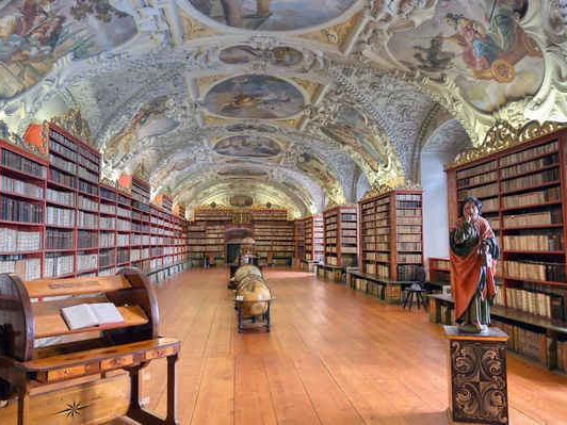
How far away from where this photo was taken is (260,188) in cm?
2818

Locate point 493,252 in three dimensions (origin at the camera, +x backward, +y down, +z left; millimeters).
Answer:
(-3761, 393, -2046)

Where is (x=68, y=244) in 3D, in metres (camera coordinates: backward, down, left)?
(-7.75, 0.64, 4.33)

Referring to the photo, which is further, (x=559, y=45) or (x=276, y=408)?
(x=559, y=45)

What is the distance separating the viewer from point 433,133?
10.0 meters

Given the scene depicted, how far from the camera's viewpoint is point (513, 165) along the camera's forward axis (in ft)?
21.0

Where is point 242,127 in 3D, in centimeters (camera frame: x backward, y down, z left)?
(-1419, -314, 151)

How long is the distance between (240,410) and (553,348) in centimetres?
416

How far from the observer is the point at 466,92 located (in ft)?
24.6

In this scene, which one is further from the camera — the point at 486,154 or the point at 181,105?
the point at 181,105

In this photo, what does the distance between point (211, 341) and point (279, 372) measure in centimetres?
195

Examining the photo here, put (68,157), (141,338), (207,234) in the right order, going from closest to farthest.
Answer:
(141,338) → (68,157) → (207,234)

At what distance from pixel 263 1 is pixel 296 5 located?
56cm

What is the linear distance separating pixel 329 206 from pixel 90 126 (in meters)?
11.2

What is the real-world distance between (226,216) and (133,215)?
1451 centimetres

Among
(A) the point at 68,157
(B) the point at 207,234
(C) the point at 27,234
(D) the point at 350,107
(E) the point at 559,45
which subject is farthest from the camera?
(B) the point at 207,234

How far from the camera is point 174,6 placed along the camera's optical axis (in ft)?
20.9

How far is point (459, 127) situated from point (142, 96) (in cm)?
798

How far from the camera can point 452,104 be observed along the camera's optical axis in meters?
7.94

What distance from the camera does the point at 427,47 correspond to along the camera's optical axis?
7.04 metres

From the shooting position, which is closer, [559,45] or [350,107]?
[559,45]

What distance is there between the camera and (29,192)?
623 centimetres

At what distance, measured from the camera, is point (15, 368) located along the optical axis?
2703mm
